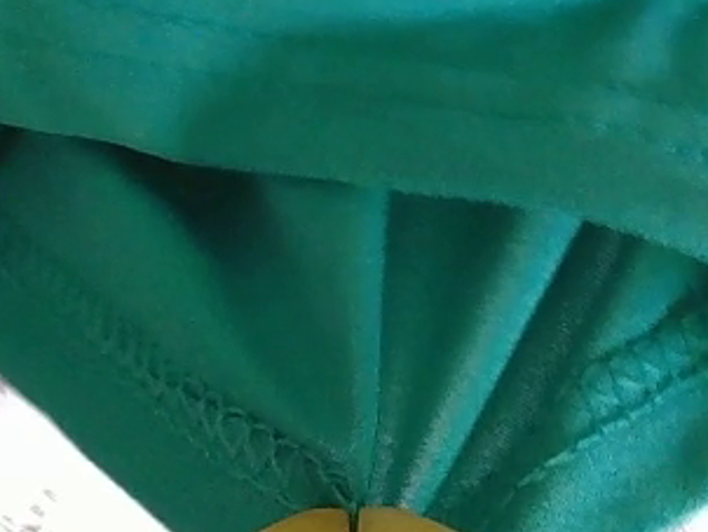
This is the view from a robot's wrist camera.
* **depth at pixel column 582, row 408 (centimeters):** 11
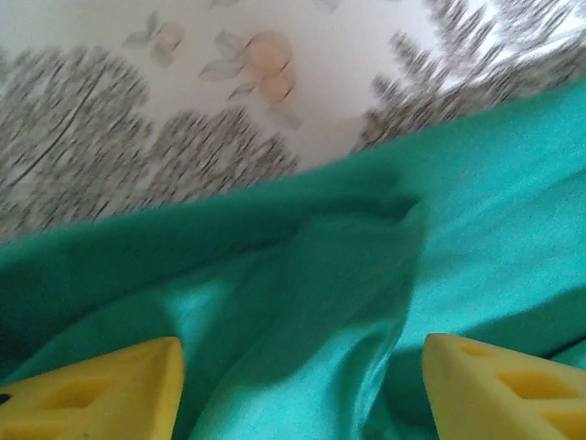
* **depth at pixel column 414, row 34 (centimeters):** 10
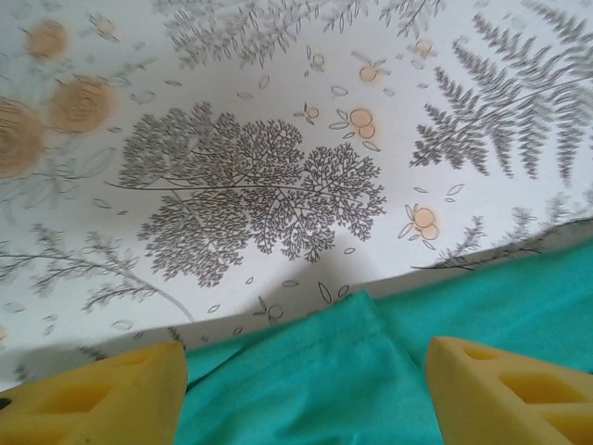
* **depth at pixel column 232, row 304 (centimeters):** 17
